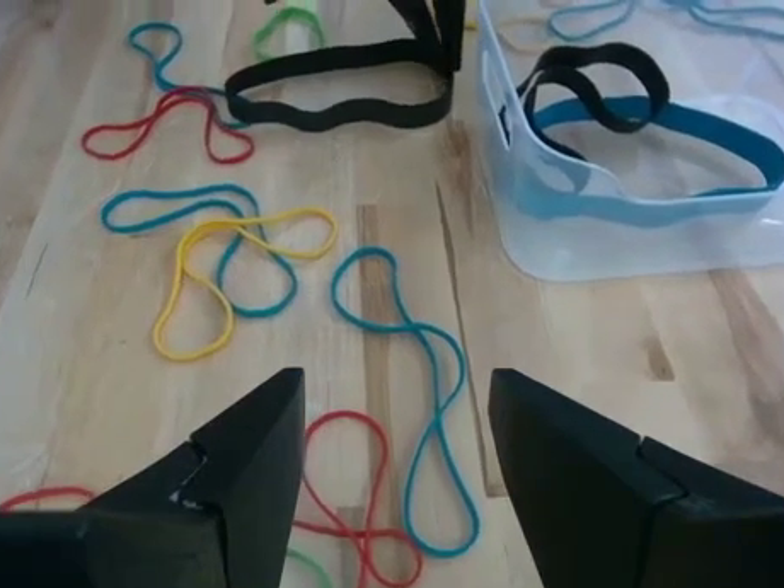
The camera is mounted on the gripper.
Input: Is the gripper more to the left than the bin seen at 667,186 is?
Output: yes
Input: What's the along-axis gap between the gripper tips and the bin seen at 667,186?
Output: The bin seen at 667,186 is 0.200 metres ahead.
